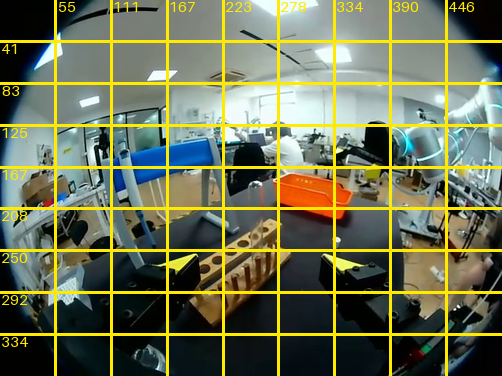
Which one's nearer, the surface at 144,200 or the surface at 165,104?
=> surface at 144,200
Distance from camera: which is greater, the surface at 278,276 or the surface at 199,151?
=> surface at 199,151
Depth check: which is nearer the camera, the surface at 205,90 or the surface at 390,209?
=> surface at 390,209
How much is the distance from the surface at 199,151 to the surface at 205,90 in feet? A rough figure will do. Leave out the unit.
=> 18
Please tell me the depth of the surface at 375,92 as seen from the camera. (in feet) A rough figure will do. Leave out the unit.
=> 11
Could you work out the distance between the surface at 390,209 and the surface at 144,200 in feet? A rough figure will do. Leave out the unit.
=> 11
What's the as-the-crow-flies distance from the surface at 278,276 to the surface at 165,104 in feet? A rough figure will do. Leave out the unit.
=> 18
